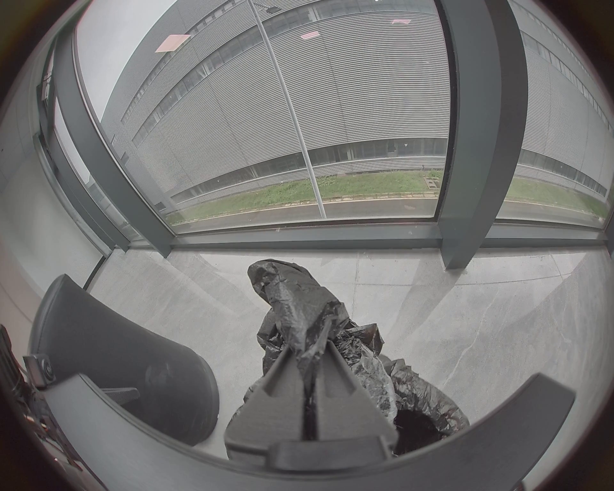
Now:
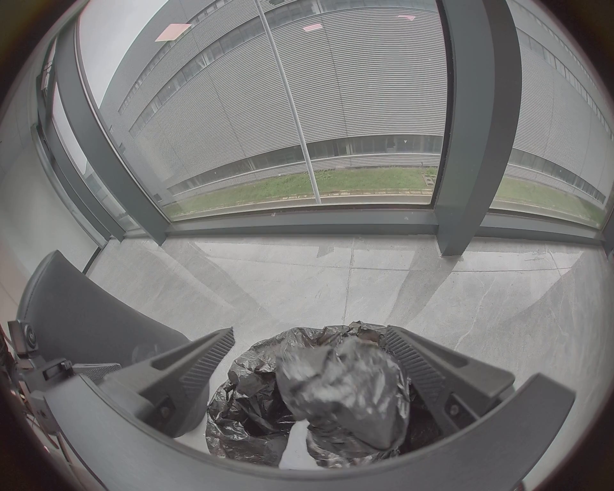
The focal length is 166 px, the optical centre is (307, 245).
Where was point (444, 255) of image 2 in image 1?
[448, 269]
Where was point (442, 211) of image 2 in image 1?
[446, 224]
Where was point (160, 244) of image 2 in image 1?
[165, 256]
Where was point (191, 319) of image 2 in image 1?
[200, 333]
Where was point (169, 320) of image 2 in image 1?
[178, 333]
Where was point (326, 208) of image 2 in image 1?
[331, 222]
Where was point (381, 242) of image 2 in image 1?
[386, 256]
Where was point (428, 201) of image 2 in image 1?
[431, 214]
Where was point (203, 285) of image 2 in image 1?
[211, 300]
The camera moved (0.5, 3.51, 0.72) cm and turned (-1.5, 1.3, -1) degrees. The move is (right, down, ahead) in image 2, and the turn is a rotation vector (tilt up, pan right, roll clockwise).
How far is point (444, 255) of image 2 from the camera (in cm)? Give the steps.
In image 1: (448, 269)
Lens distortion: too large to triangulate
Depth by eye ≈ 38.7 cm
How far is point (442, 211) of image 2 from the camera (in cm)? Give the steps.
In image 1: (446, 224)
Lens distortion: too large to triangulate
Depth by eye ≈ 37.9 cm
